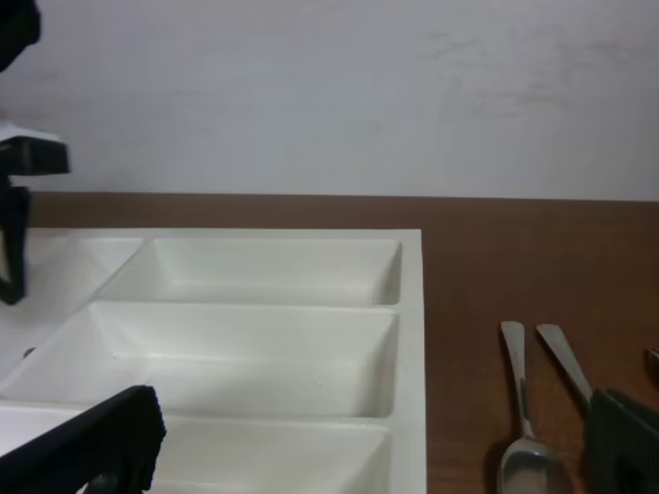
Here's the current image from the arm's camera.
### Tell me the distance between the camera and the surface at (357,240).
406 millimeters

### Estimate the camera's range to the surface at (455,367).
330 millimeters

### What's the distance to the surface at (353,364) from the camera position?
339 millimeters

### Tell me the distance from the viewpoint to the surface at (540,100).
520 millimeters

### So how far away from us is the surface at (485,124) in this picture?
547 millimeters

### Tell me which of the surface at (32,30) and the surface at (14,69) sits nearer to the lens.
the surface at (32,30)

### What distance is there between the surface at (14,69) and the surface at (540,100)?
705 millimeters

